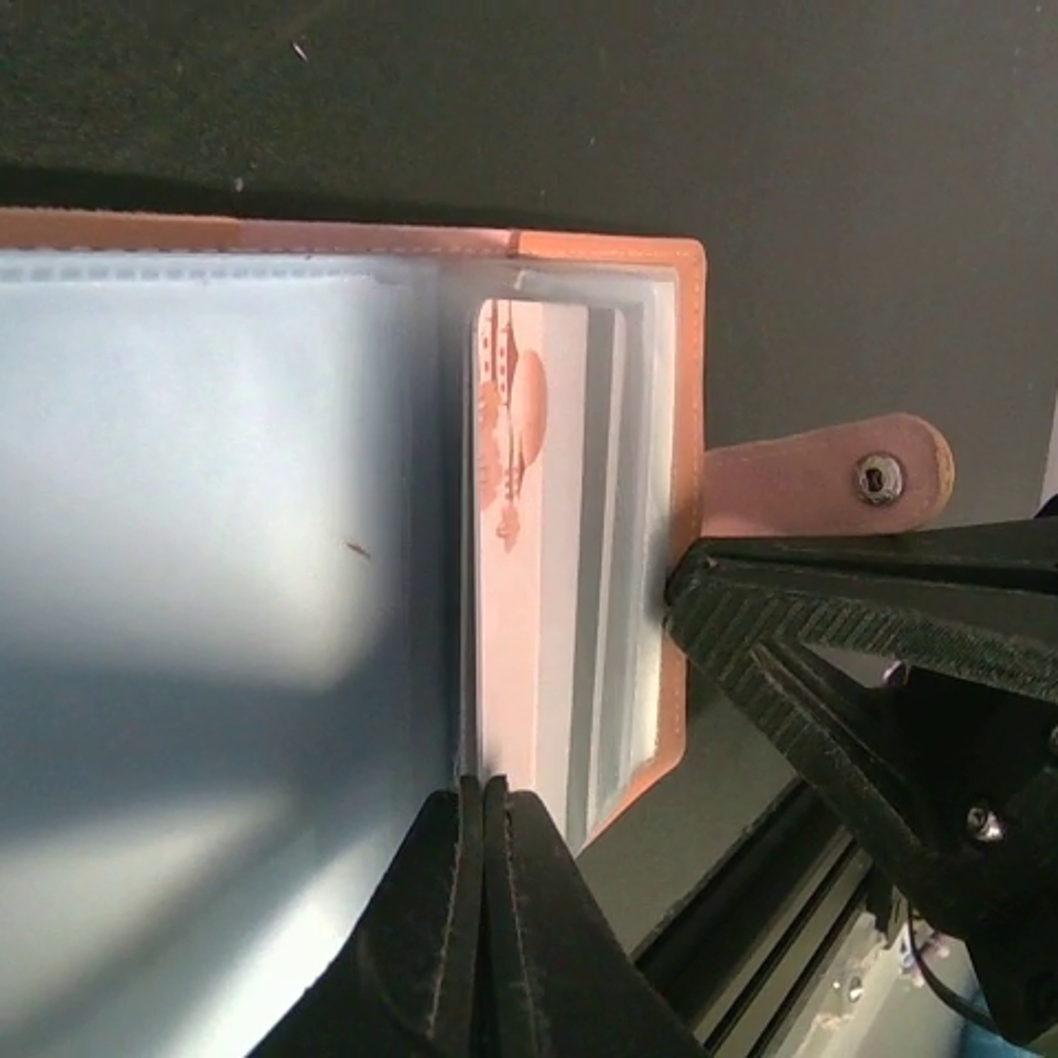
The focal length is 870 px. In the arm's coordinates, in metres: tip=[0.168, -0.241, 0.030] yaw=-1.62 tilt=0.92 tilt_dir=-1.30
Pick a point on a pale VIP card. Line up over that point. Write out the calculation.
Pale VIP card: at (532, 347)
Going straight down, the gripper lands at: (386, 793)
Error right in the image ~ 0.016 m
Error up in the image ~ 0.053 m
Image right, in the arm's axes = (cos(yaw), sin(yaw)) = (cos(-1.62), sin(-1.62)) = (-0.049, -0.999)
Image up, in the arm's axes = (-sin(yaw), cos(yaw)) = (0.999, -0.049)
Move = error right * image right + error up * image up = 0.016 * (-0.049, -0.999) + 0.053 * (0.999, -0.049) = (0.052, -0.019) m
Goal = tip + move = (0.168, -0.241) + (0.052, -0.019) = (0.220, -0.260) m
Length of the move = sqrt(0.052**2 + (-0.019)**2) = 0.055 m
Lined up before the move (within 0.02 m)? 0.055 >= 0.02, so no
